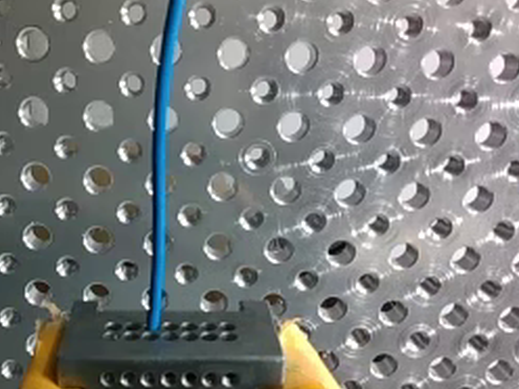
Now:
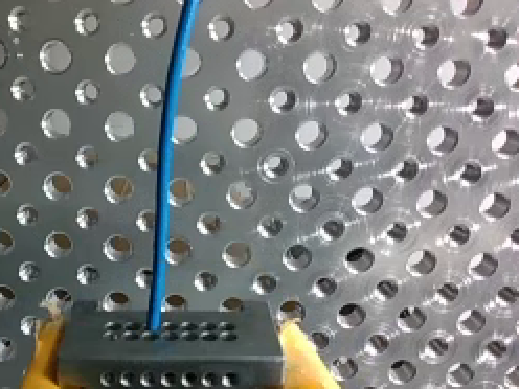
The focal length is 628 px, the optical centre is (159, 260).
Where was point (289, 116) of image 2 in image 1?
[271, 106]
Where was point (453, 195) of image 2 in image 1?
[435, 188]
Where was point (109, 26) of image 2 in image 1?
[88, 12]
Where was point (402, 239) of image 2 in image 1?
[384, 232]
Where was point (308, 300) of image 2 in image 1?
[290, 293]
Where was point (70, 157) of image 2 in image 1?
[48, 147]
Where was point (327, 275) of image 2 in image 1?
[309, 268]
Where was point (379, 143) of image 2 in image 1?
[362, 135]
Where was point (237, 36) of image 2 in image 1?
[218, 24]
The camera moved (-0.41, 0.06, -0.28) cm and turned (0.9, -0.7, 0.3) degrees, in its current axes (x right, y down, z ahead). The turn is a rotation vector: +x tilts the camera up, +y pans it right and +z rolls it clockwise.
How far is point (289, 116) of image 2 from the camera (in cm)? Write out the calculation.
Same point in image 1: (271, 106)
Lens distortion: small
Corrected for the turn = (271, 106) rotated by (-0.9, 0.7, -0.3) degrees = (278, 115)
Disparity in x = 278 − 289 = -11 px
Pixels from centre = 278 − 159 = 119 px
Depth = (focal length × move right − pixels from centre × move ahead) ÷ disparity = (628 × (-0.41) − 119 × (-0.28)) ÷ (-11) = (-257.48 − (-33.32)) ÷ (-11) = -224.16 ÷ (-11) = 20.4 cm
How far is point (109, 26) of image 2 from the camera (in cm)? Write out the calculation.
Same point in image 1: (88, 12)
Lens distortion: small
Corrected for the turn = (88, 12) rotated by (-0.9, 0.7, -0.3) degrees = (95, 24)
Disparity in x = 95 − 109 = -14 px
Pixels from centre = 95 − 159 = -64 px
Depth = (focal length × move right − pixels from centre × move ahead) ÷ disparity = (628 × (-0.41) − (-64) × (-0.28)) ÷ (-14) = (-257.48 − 17.92) ÷ (-14) = -275.4 ÷ (-14) = 19.7 cm
